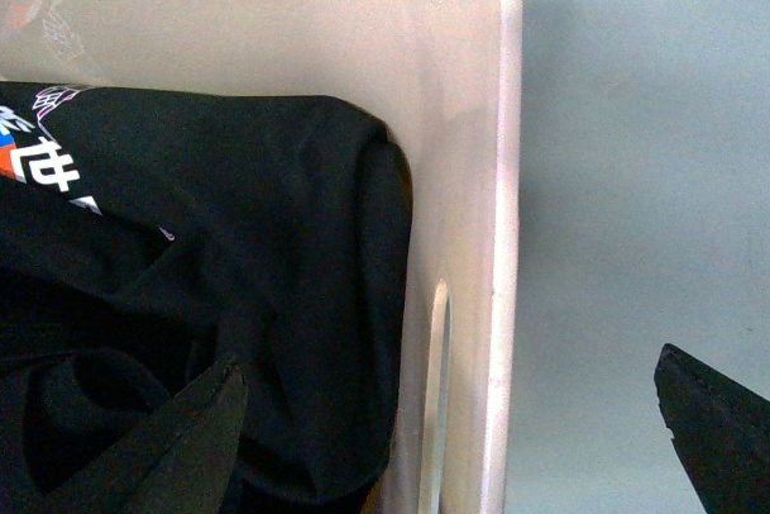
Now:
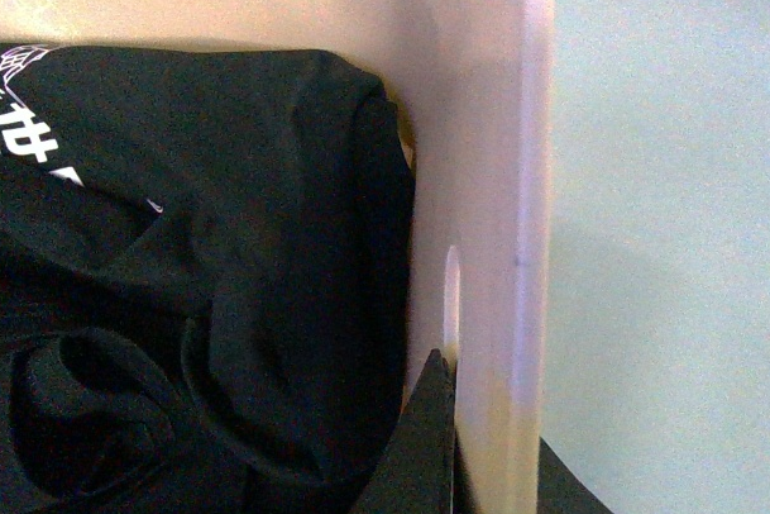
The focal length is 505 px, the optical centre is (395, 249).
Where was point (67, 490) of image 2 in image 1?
out of view
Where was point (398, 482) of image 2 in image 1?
on the gripper
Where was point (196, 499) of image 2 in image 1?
out of view
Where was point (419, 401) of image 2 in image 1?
on the gripper
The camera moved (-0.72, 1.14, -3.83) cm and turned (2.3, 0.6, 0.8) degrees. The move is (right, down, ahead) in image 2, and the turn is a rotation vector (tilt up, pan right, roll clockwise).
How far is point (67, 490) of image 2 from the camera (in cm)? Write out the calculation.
Same point in image 1: out of view, so can't triangulate
Estimated depth ≈ 18.7 cm
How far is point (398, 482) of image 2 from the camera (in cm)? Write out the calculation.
Same point in image 1: it moves with the camera, so can't triangulate
Estimated depth ≈ 6.5 cm
